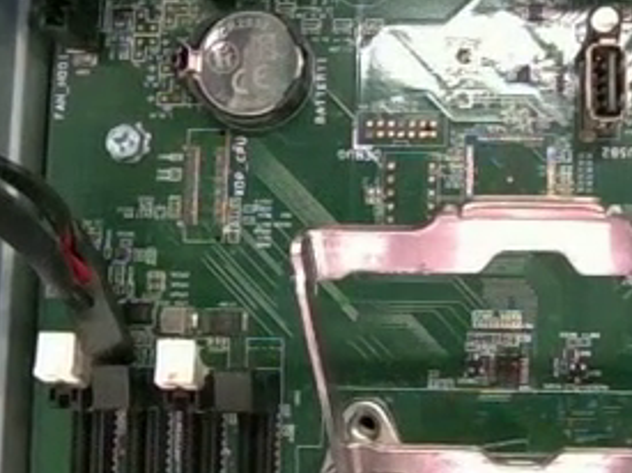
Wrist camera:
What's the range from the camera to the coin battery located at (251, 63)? 6.8 inches.
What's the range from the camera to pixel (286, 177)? 6.9 inches.
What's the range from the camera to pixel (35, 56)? 7.2 inches.
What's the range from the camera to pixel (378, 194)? 6.7 inches.
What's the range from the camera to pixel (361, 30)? 6.9 inches.
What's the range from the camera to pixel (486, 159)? 6.6 inches.
